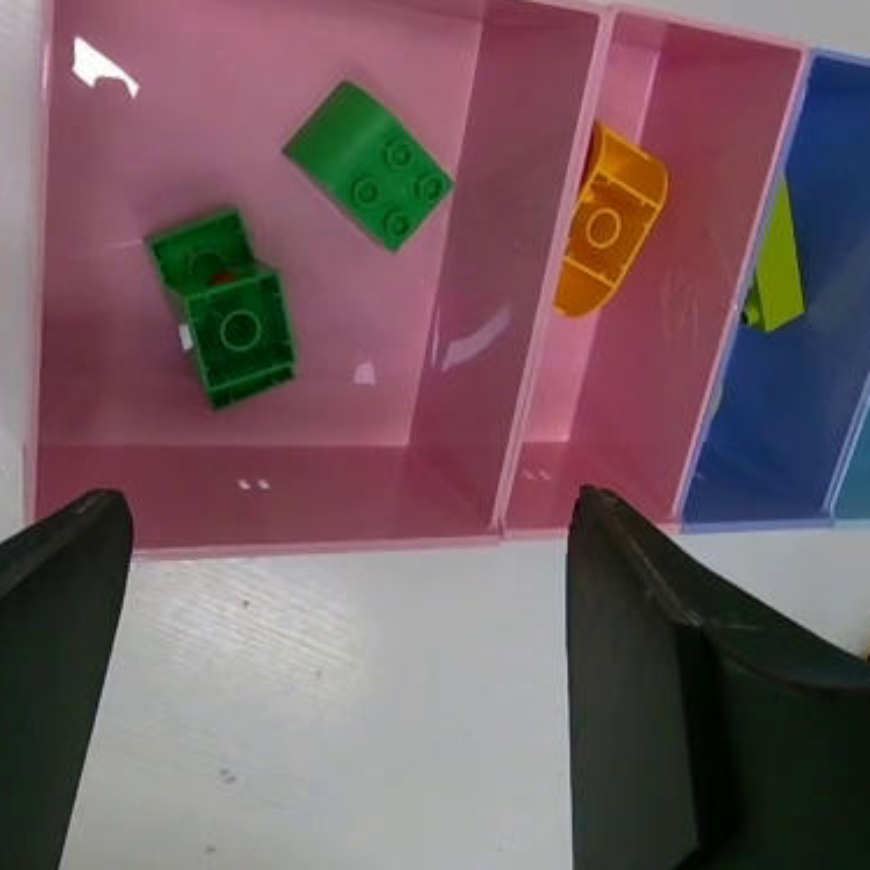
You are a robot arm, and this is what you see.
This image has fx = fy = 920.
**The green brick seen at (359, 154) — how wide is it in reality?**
Approximately 32mm.

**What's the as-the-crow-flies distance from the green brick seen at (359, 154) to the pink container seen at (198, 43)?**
Approximately 60mm.

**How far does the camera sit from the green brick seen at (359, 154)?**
Approximately 292mm.

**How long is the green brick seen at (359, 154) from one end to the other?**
Approximately 50mm.

